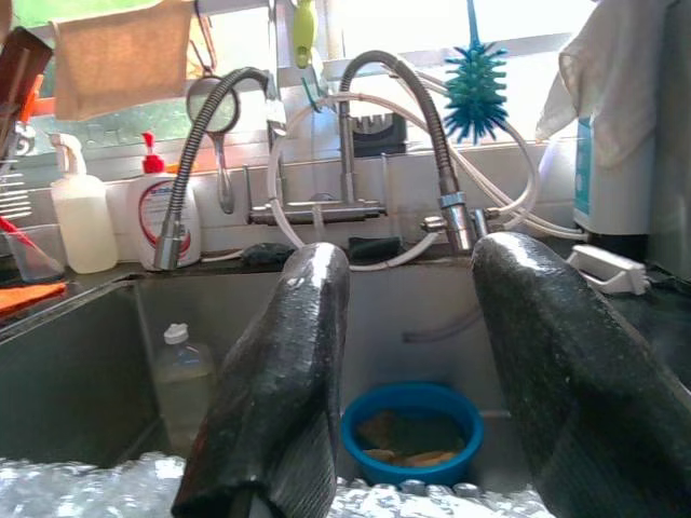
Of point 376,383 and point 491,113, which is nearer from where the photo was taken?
point 491,113

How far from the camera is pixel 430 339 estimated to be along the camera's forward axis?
56.5 centimetres

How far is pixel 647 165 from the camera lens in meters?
0.397

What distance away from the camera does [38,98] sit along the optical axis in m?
0.644

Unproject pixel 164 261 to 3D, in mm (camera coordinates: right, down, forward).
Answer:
(-180, 11, 430)

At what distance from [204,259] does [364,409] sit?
31.2 cm

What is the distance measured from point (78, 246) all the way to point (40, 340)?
0.700ft

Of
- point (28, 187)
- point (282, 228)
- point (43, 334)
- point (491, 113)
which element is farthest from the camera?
point (28, 187)

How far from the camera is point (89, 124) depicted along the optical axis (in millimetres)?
714

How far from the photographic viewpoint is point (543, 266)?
0.077 metres

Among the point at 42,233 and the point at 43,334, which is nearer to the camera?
the point at 43,334

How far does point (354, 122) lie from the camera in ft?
1.928

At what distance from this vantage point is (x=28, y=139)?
65.3 cm

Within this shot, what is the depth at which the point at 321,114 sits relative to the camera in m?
0.569

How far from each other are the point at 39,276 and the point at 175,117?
0.317 m

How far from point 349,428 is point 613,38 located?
490 millimetres

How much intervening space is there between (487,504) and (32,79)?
754 mm

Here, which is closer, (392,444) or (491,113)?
(491,113)

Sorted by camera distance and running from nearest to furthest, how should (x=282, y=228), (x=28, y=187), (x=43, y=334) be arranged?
(x=43, y=334), (x=282, y=228), (x=28, y=187)

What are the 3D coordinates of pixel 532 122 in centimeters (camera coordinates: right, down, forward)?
(24.2, -16.5, 55.1)

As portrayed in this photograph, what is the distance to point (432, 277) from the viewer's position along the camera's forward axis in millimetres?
550

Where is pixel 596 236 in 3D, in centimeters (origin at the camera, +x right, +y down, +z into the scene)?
(26.7, -1.5, 45.3)

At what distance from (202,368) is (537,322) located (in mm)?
552
